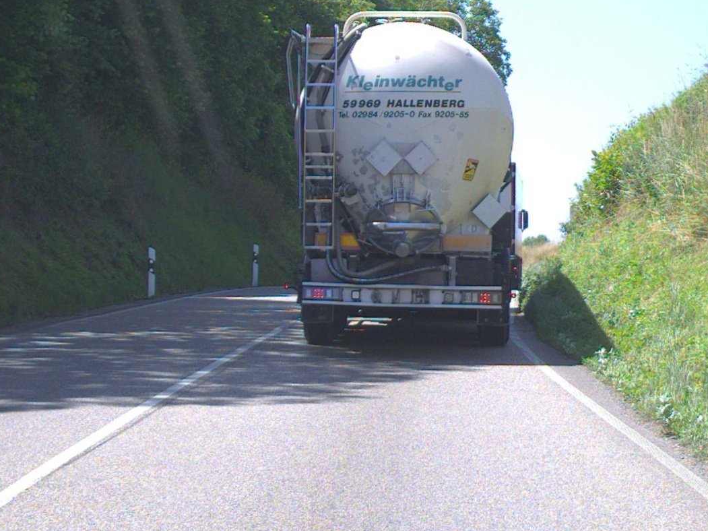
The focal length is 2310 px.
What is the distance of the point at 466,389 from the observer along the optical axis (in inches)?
871

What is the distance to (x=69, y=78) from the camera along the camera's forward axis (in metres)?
46.9

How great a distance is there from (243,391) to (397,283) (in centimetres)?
462

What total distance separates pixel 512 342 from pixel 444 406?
788cm

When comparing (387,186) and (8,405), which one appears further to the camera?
(387,186)

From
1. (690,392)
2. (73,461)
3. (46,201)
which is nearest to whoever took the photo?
(73,461)

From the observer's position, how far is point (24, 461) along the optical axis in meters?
15.2

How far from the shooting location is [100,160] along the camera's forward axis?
47005 millimetres

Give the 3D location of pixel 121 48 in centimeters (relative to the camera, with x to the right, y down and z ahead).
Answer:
(-491, -456, 4909)

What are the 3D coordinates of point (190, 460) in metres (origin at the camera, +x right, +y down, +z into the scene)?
(-1.10, 1.30, 15.52)

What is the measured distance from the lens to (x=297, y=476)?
14694 mm

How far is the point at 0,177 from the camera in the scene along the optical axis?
124 feet

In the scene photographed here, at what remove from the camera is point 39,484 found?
1394 centimetres

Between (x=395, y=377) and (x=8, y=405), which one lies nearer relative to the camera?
(x=8, y=405)

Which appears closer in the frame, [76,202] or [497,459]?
[497,459]

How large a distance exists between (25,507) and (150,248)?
109 feet

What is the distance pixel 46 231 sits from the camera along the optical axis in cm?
4040

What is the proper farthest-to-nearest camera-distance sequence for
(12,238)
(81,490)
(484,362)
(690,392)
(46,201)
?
(46,201)
(12,238)
(484,362)
(690,392)
(81,490)

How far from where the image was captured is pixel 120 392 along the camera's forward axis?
20939 mm

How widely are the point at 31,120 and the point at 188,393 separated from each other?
23.6 m

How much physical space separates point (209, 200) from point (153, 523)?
47.0m

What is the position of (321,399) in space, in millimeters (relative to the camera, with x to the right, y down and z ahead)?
(-291, 1193, 20658)

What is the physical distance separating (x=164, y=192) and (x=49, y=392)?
1256 inches
